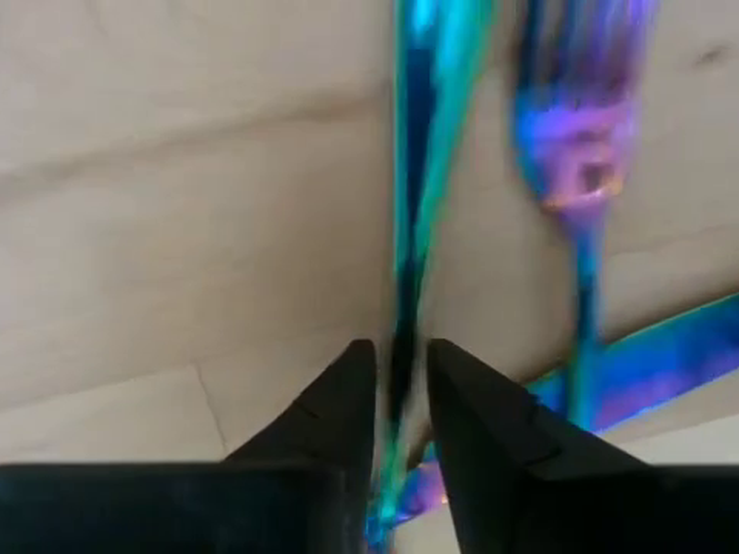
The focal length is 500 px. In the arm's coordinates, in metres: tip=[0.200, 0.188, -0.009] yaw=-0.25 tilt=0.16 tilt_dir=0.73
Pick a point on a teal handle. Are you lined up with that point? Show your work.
Teal handle: pixel (419, 139)
Going straight down, the gripper lands at: (401, 360)
Error right in the image ≈ 0.003 m
Error up in the image ≈ 0.049 m
Image right, in the arm's axes = (cos(yaw), sin(yaw)) = (cos(-0.25), sin(-0.25)) = (0.969, -0.247)
Image up, in the arm's axes = (-sin(yaw), cos(yaw)) = (0.247, 0.969)
Move = error right · image right + error up · image up = 0.003 · (0.969, -0.247) + 0.049 · (0.247, 0.969) = (0.015, 0.047) m
Goal = tip + move = (0.200, 0.188) + (0.015, 0.047) = (0.215, 0.235) m
Distance to move = √(0.015² + 0.047²) = 0.049 m
Lined up (within 0.02 m)? 0.049 ≥ 0.02, so no
